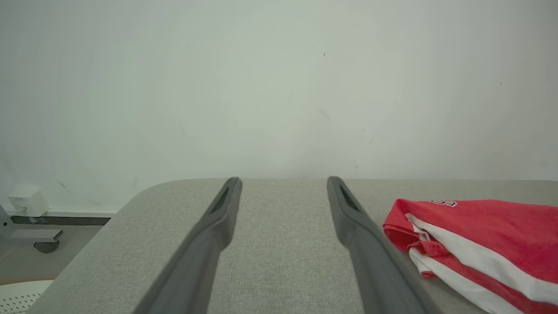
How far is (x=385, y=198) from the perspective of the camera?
372 millimetres

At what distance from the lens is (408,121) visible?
65.4cm

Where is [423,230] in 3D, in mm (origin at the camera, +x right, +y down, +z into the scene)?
(167, 91, 241)

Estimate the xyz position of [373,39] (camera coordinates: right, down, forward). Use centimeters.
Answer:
(25.3, -29.6, 55.6)

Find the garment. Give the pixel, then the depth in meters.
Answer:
(479, 236), 0.206 meters

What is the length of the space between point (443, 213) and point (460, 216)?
0.017 meters

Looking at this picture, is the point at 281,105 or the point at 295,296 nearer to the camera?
the point at 295,296

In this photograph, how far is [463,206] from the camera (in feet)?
0.786

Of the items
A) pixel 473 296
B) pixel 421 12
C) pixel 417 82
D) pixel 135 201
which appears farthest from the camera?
pixel 417 82

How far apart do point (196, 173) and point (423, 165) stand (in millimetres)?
763

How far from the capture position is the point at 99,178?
700mm

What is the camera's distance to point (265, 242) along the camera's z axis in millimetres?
275

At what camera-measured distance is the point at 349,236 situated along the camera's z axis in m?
0.076

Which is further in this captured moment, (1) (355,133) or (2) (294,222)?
(1) (355,133)

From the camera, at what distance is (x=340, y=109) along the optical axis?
2.069 ft

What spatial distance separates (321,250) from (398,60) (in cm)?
56.3

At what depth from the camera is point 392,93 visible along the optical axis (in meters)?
0.617

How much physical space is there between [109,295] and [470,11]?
91.9 centimetres
